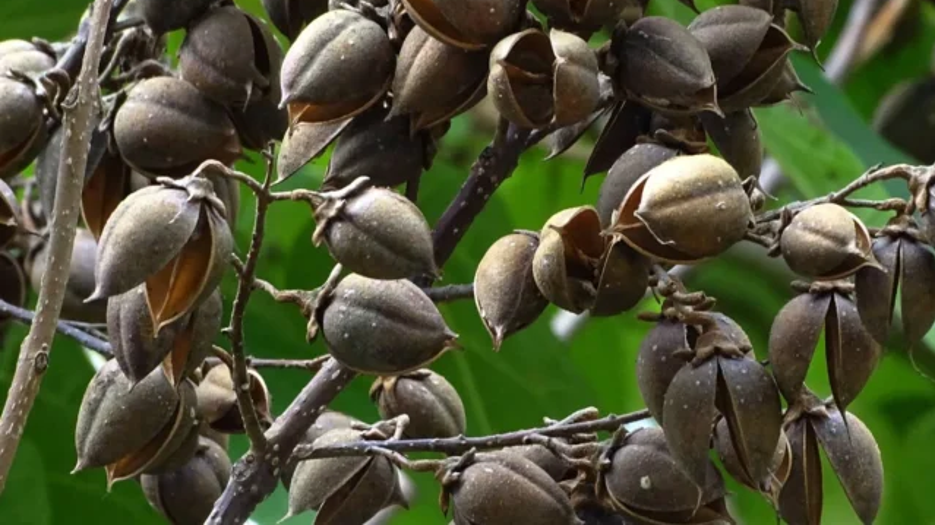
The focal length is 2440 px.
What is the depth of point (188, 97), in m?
0.642
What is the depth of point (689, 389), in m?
0.585
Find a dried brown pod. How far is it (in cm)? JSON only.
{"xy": [166, 247], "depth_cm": 57.3}
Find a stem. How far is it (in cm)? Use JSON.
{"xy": [473, 442], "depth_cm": 61.4}
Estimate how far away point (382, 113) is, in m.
0.620
